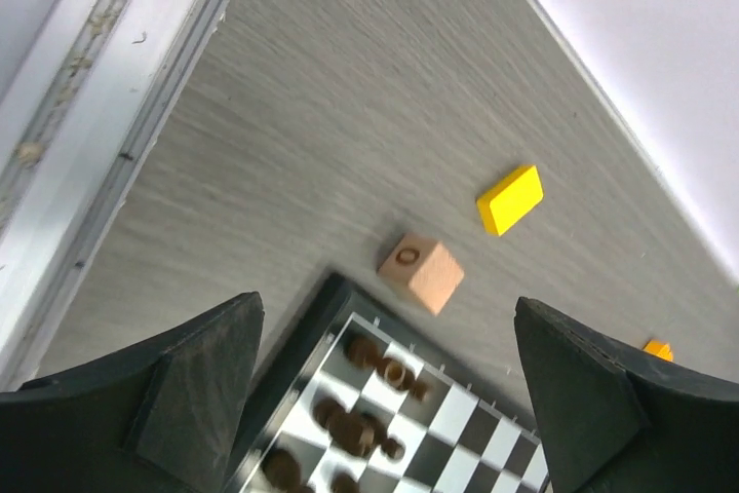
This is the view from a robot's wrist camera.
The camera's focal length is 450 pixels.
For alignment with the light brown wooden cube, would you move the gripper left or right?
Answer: Right.
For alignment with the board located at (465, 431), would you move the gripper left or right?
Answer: Right.
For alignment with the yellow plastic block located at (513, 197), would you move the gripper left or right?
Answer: Right.
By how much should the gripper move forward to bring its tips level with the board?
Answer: 1.4 centimeters.
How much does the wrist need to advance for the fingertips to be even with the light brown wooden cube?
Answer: 5.9 centimeters.
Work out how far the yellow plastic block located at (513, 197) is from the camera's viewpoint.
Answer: 29.5 centimeters.
